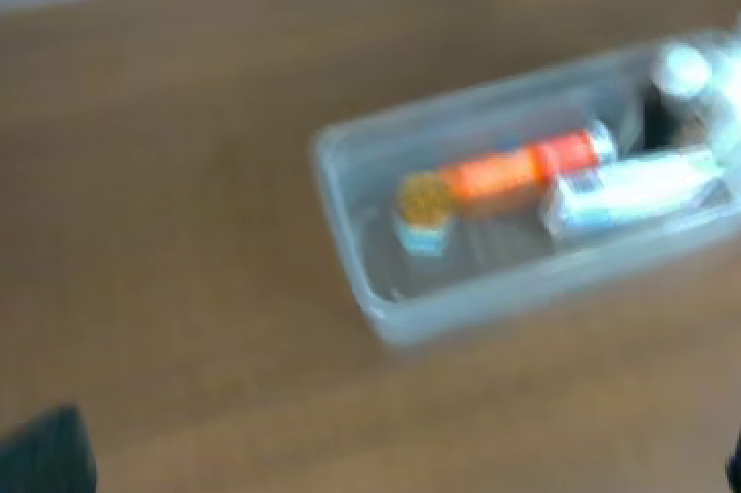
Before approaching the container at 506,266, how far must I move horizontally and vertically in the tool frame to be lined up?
Move the gripper 6.3 centimetres right and 18.5 centimetres down.
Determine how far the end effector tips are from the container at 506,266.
Close to 40.1 centimetres.
